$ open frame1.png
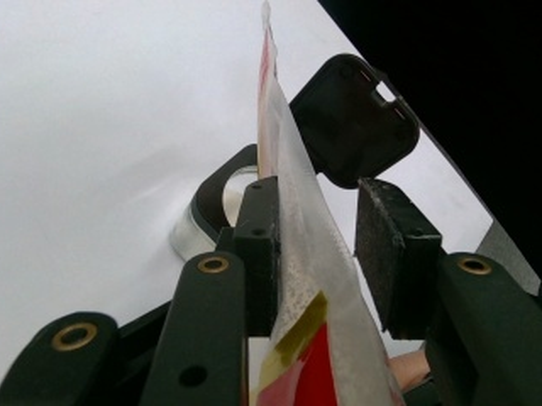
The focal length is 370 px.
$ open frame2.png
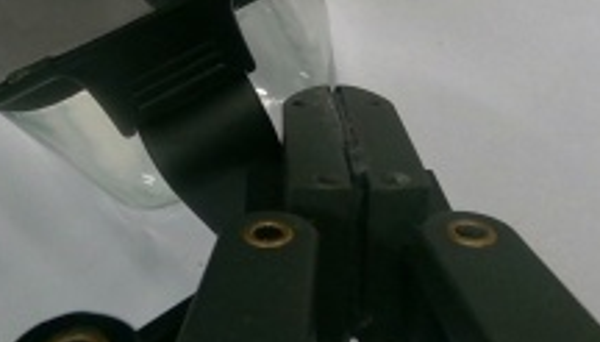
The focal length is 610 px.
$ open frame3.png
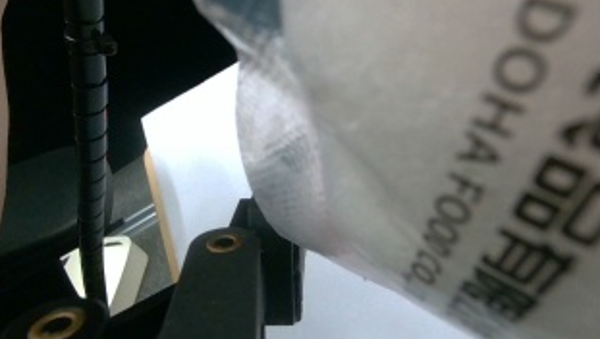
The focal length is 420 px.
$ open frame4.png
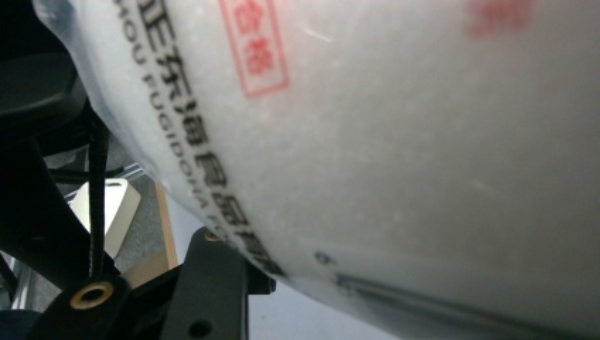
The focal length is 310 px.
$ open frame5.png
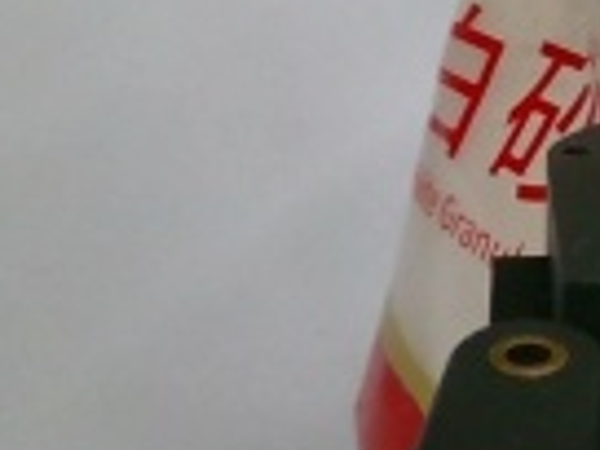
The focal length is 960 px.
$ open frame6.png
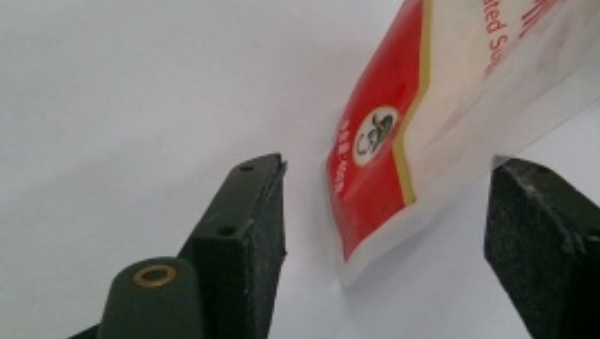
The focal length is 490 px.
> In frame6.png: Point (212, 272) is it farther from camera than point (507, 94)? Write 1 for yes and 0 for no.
0
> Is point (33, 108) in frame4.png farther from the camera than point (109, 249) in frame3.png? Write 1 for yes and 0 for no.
0
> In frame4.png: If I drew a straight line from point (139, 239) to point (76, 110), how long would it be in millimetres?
987
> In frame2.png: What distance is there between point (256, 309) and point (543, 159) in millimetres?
116
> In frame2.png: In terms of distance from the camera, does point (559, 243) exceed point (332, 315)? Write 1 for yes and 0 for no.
1
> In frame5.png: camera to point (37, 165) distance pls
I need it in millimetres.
247
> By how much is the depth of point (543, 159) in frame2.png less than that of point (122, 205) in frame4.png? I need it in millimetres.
897
